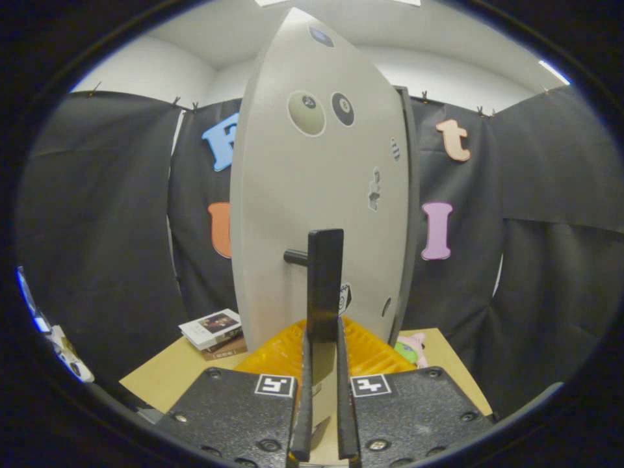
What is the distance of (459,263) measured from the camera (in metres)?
0.860

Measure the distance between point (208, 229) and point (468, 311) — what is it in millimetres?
1479

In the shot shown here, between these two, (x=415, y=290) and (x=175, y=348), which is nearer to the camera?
(x=175, y=348)

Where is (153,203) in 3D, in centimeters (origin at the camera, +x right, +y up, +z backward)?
(-83.8, 19.6, -88.2)

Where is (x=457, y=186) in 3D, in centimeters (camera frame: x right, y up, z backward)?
(68.7, 27.1, -82.2)

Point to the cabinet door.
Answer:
[316,195]

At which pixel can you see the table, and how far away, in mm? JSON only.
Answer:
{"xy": [173, 374], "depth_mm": 455}

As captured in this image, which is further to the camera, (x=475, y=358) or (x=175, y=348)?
(x=475, y=358)

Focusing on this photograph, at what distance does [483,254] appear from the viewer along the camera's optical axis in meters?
0.825

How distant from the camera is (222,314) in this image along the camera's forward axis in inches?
29.27

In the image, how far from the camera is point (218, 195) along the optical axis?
997 mm

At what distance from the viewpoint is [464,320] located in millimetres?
877

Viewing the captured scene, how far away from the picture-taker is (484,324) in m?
0.812

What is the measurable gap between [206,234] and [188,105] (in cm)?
107.2

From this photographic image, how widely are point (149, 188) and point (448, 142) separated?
1.553 metres

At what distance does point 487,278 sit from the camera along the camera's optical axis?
822 mm

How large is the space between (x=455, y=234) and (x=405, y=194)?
71.6cm

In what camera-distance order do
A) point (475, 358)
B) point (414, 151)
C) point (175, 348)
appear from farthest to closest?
point (475, 358), point (175, 348), point (414, 151)

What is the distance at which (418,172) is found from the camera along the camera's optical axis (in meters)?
0.368
